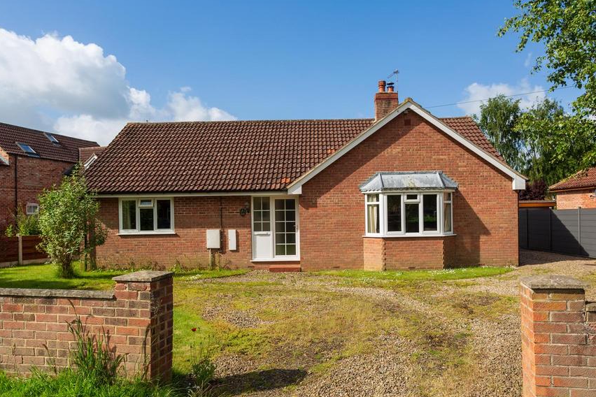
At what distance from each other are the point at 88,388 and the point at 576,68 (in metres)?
15.9

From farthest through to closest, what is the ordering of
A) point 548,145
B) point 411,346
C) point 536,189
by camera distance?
point 536,189, point 548,145, point 411,346

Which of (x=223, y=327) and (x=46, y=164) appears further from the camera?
(x=46, y=164)

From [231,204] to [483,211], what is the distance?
8.79 metres

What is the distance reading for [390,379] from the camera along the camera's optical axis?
4979 millimetres

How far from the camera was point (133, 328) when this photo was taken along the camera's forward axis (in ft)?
15.0

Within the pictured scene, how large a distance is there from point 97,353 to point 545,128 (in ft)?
44.2

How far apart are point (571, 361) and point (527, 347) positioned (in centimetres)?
36

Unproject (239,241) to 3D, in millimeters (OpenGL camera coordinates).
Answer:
(-2075, -1526, -14530)

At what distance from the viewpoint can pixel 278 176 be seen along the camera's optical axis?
14478 mm

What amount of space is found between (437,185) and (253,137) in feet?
25.7

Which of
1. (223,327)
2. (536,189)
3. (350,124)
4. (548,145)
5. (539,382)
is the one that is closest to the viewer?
(539,382)

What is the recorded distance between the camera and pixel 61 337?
15.8ft

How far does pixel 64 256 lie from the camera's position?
1313 cm

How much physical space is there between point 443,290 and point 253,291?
4799mm

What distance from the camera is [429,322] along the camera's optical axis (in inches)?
287

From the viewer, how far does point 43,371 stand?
488 centimetres

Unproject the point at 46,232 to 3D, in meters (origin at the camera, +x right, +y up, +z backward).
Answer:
(-7.86, -1.05, -12.89)

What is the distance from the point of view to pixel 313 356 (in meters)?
5.87

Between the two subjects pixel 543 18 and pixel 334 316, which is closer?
pixel 334 316

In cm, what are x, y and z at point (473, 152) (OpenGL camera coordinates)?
(605, 160, -1370)

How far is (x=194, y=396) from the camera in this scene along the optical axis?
4.62m

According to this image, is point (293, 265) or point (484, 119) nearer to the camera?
point (293, 265)
